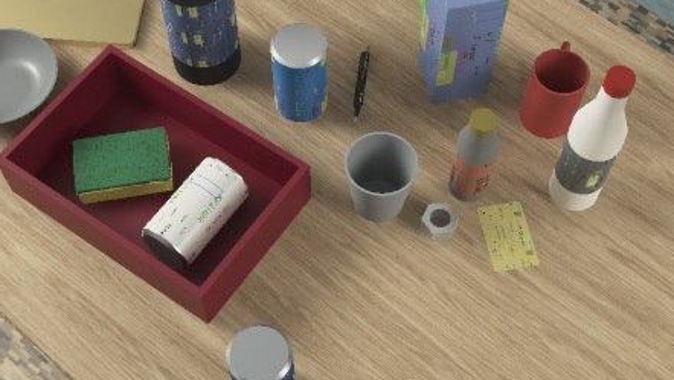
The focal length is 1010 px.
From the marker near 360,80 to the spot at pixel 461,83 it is 13 cm.
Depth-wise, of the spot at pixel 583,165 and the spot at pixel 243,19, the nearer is the spot at pixel 583,165.
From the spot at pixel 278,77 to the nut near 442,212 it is 25 cm.
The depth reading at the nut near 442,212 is 120 cm.
